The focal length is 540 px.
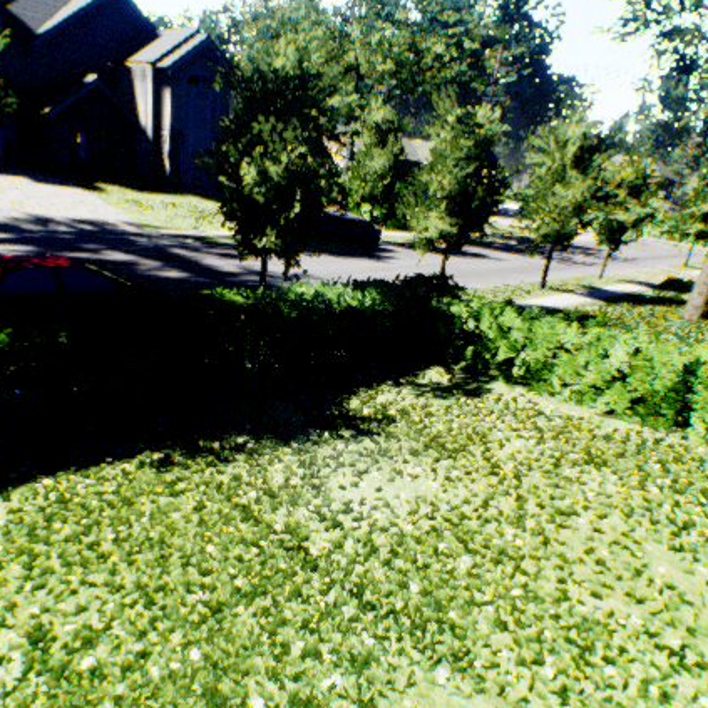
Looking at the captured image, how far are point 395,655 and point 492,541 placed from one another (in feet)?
6.33

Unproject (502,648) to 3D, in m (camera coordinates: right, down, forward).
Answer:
(1.16, 2.30, 4.19)

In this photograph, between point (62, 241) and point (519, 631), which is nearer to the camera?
point (519, 631)

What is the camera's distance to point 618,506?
6.70 meters

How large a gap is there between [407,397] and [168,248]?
14747 mm

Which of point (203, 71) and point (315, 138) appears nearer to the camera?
point (315, 138)

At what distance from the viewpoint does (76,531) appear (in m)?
5.42

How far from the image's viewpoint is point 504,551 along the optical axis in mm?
5600

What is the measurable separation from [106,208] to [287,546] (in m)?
25.8

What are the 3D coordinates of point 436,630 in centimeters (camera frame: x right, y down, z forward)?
(66, 224, 434)

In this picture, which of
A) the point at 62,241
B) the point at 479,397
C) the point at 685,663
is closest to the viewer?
the point at 685,663

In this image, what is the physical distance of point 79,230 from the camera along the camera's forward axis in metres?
22.2

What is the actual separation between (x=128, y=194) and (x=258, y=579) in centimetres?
3056

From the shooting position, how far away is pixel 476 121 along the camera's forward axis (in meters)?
16.9

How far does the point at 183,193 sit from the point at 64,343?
97.5ft

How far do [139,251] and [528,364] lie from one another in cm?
1518

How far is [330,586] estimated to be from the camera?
4823 mm

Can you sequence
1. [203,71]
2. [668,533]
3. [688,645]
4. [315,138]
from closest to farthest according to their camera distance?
[688,645], [668,533], [315,138], [203,71]

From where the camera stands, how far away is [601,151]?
21.2m

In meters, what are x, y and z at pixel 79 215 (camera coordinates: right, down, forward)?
(-12.61, -6.36, 24.24)

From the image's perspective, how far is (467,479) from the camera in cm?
687

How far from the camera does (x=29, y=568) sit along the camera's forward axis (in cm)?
483

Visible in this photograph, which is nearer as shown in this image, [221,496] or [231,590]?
[231,590]
